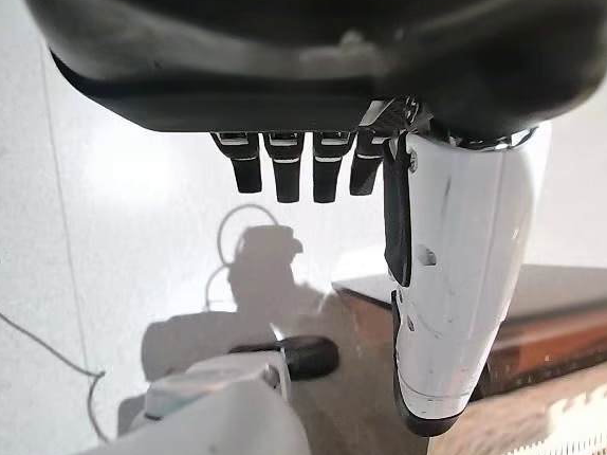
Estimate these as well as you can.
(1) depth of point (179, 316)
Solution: About 52.8 cm
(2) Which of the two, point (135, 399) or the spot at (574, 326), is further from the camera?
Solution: Point (135, 399)
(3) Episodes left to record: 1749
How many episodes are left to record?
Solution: 1749 episodes
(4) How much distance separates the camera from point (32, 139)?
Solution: About 54.4 cm
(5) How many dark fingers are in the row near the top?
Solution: Four
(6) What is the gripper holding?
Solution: Nothing
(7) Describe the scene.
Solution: Black and white robot parts are seen up close over a pale, brightly lit surface with shadows on it. A glossy white part with a dark tip is on the right, and another white part is at the lower left. A brown object is behind on the right, and a thin dark cable lies on the left.
